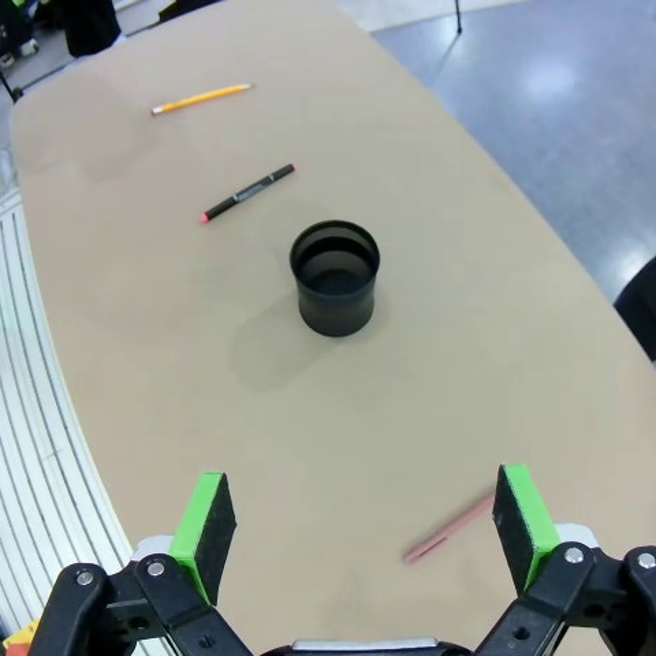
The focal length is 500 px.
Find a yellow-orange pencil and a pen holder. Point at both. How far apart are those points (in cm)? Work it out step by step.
Yellow-orange pencil: pixel (241, 88), depth ≈ 65.7 cm
Pen holder: pixel (335, 253), depth ≈ 51.1 cm
Offset across the image ≈ 31.8 cm
Depth offset = 65.7 - 51.1 = 14.6 cm
Straight-line distance = sqrt(offset across the image^2 + depth offset^2) = sqrt(31.8^2 + 14.6^2) = 35.0 cm
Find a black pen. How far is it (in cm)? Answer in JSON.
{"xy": [287, 170], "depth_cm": 59.7}
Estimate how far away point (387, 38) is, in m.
2.075
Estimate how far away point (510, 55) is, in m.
2.075
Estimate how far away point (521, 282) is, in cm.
55.6
